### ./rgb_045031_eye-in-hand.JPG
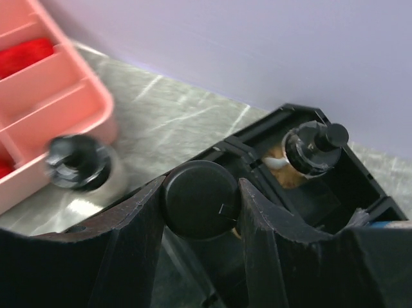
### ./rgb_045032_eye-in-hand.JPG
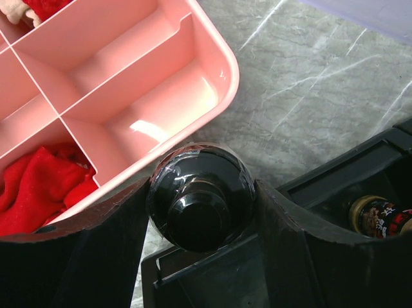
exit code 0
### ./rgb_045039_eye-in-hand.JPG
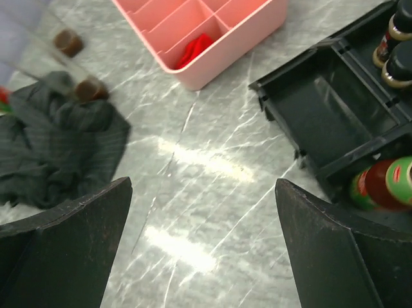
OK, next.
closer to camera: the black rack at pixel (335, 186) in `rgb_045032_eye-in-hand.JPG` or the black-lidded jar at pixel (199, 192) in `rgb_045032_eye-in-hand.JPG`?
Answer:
The black-lidded jar sits closer.
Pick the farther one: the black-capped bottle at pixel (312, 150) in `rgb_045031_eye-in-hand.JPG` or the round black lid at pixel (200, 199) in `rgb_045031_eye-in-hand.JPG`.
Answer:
The black-capped bottle is more distant.
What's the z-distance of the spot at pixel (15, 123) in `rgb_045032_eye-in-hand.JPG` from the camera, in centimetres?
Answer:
23.6 cm, roughly.
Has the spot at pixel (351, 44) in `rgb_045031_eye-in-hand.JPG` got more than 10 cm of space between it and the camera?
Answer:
Yes.
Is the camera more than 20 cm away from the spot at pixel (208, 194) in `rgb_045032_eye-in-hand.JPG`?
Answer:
No.
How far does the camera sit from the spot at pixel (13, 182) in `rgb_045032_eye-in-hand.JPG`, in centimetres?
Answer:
It's about 18.6 cm away.
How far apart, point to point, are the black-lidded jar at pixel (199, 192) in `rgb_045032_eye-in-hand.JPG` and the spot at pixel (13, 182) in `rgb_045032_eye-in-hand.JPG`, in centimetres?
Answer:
Approximately 16.3 cm.
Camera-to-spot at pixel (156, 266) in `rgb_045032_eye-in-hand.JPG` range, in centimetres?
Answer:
I'd estimate 20.4 cm.
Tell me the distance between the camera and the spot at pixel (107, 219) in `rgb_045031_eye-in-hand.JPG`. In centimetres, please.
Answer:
Looks like 8.5 cm.
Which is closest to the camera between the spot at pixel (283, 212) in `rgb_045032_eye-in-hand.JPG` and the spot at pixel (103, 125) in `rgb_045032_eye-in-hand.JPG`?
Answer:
The spot at pixel (283, 212) in `rgb_045032_eye-in-hand.JPG` sits closer.
